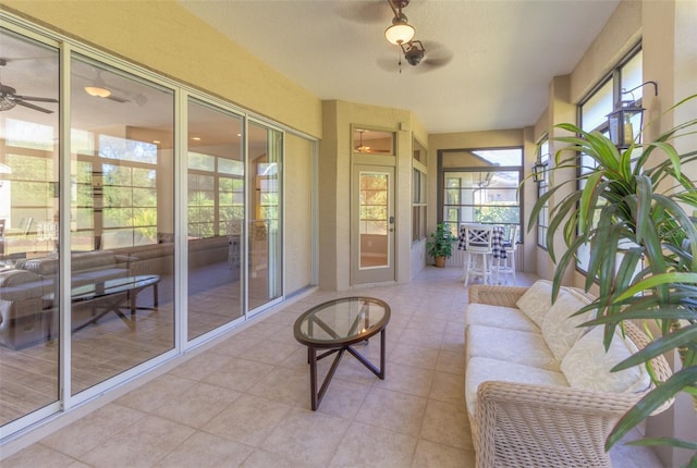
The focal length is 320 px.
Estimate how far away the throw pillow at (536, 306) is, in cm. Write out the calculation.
Edge pixels: (549, 281), (529, 320)
Actual size ≈ 36.0 cm
Size in pixels = √((549 − 529)² + (320 − 281)²) = 44 px
Depth = focal length × actual size ÷ size in pixels = 320 × 36.0 ÷ 44 = 261.8 cm
